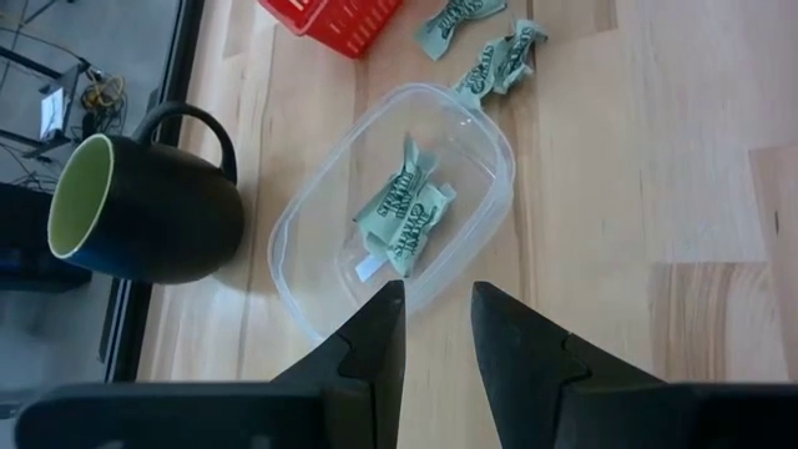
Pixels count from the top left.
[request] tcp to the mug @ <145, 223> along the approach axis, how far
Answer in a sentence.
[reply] The forward distance from the fingertips along the approach axis to the mug @ <145, 223> is 14.3 centimeters.
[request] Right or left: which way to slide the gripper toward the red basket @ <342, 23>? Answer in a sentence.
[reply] In the photo, the red basket @ <342, 23> is found to the left of the gripper.
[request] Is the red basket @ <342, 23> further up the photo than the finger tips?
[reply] Yes.
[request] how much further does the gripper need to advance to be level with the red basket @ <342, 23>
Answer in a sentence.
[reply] Projected onto the approach axis, the distance from the fingertips to the red basket @ <342, 23> comes to 21.0 centimeters.
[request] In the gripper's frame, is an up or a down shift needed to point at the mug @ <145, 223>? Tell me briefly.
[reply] You'd move down.
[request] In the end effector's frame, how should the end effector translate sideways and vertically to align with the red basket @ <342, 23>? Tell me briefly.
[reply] It's 5.2 centimeters to the left and 9.4 centimeters up.
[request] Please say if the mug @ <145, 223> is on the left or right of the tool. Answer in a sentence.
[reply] With the gripper as reference, the mug @ <145, 223> sits to the left.
